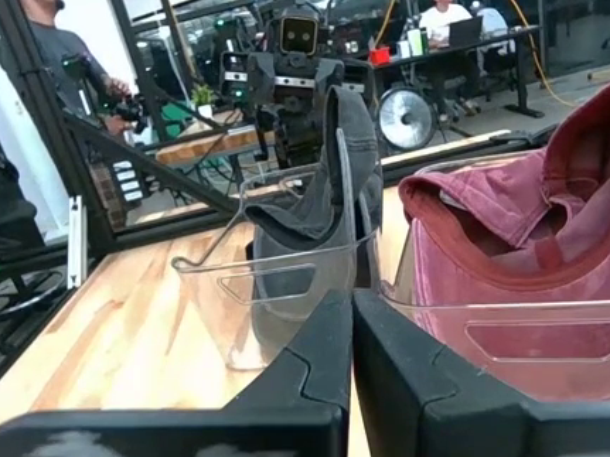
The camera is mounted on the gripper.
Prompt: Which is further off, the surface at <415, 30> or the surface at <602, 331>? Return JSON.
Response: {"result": "surface at <415, 30>"}

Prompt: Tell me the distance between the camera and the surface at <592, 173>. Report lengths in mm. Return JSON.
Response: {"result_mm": 349}

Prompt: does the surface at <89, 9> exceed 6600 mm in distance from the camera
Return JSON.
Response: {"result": false}

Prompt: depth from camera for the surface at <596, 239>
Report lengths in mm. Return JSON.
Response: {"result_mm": 303}

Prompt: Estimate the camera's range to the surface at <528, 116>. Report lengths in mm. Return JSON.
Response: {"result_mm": 4364}

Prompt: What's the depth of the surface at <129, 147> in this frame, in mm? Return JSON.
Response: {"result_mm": 729}

